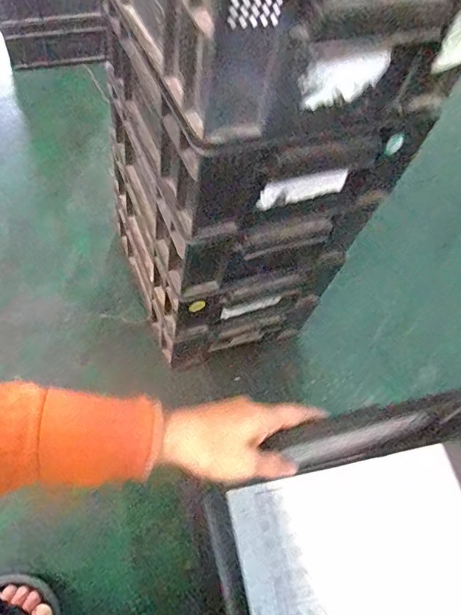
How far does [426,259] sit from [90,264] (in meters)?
0.65

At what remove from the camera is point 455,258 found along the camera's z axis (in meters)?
0.94

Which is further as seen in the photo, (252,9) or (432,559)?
(432,559)

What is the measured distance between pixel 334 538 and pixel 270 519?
60mm

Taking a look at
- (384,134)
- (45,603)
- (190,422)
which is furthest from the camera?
(45,603)

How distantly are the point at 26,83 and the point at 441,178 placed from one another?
1.04 m

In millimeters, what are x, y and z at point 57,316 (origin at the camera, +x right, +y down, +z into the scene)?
(-301, 15, 752)

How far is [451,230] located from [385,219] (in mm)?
139

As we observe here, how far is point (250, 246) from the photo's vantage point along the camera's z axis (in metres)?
0.49

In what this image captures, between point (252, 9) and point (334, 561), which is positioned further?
point (334, 561)

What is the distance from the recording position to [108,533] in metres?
0.60

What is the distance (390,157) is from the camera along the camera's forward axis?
465 millimetres

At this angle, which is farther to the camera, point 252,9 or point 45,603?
point 45,603

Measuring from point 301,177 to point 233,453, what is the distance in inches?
10.16

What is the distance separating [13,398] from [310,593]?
0.31m

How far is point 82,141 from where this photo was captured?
1.01m

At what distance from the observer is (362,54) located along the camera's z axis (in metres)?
0.34

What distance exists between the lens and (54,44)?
3.621ft

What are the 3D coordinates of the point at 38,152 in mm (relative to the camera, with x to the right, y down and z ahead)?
(-438, -354, 969)

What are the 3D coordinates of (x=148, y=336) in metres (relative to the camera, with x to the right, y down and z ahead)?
(-0.141, 0.049, 0.750)

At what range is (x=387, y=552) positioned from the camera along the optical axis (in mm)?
431

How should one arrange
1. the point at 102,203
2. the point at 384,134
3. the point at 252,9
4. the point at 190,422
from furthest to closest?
the point at 102,203 → the point at 384,134 → the point at 190,422 → the point at 252,9

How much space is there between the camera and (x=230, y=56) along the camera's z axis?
300mm
